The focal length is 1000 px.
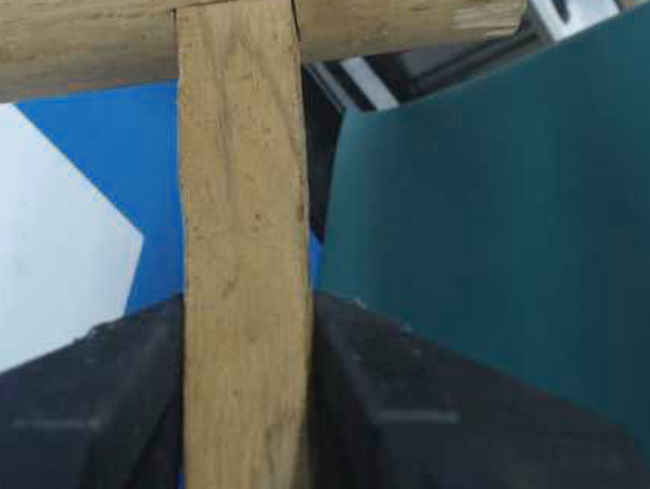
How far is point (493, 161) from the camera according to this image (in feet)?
2.129

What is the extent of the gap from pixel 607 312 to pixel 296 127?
403mm

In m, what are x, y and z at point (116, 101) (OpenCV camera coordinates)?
(-0.121, -0.083, 0.576)

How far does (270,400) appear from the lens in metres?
0.125

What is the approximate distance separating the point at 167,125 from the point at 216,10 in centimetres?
47.8

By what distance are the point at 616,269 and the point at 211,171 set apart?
42.3cm

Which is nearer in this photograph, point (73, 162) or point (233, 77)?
point (233, 77)

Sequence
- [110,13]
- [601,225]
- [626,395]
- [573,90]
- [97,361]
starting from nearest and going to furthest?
1. [97,361]
2. [110,13]
3. [626,395]
4. [601,225]
5. [573,90]

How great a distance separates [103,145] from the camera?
21.53 inches

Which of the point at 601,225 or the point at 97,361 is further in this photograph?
the point at 601,225

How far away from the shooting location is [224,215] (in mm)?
134

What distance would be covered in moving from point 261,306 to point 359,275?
1.733ft

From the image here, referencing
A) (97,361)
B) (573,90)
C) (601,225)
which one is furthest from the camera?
(573,90)

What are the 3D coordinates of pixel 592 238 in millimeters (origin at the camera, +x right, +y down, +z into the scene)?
(144, -3, 551)

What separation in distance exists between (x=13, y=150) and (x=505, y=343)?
0.272 metres

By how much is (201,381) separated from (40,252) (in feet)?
1.165

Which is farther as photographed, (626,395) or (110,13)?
(626,395)

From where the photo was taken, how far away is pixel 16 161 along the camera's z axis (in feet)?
1.555

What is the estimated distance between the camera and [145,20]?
0.149m

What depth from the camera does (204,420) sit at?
0.125 meters

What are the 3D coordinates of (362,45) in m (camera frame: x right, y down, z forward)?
(0.006, -0.031, 0.157)

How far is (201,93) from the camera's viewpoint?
5.55 inches

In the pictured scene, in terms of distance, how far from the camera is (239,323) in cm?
12.9
